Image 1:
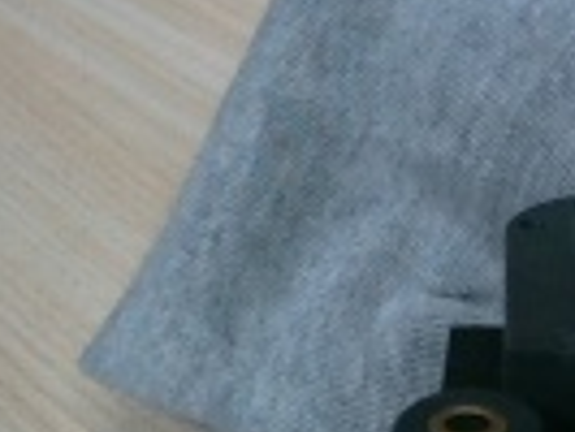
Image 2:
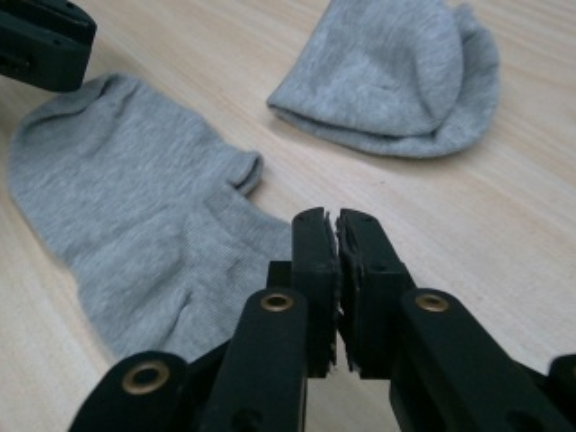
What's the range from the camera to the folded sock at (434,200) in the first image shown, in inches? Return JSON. {"answer_in": 4.3}
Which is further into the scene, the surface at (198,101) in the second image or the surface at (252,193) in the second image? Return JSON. {"answer": "surface at (198,101) in the second image"}
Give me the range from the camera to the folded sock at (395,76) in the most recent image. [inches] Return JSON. {"answer_in": 6.4}
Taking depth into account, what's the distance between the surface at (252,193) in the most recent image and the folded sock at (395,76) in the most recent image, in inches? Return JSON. {"answer_in": 3.0}
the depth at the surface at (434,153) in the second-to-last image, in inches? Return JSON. {"answer_in": 4.3}
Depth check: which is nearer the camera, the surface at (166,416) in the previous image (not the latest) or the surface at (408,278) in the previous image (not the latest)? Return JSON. {"answer": "surface at (408,278) in the previous image (not the latest)"}
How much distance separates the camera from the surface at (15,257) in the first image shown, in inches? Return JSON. {"answer_in": 6.2}
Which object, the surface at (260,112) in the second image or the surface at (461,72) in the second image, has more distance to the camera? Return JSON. {"answer": "surface at (260,112) in the second image"}
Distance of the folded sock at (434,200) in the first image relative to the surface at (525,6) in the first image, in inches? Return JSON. {"answer_in": 1.0}
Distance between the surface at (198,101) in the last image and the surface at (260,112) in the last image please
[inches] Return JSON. {"answer_in": 1.2}
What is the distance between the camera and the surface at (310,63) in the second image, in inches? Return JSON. {"answer_in": 6.5}
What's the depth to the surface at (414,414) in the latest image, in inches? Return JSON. {"answer_in": 2.4}
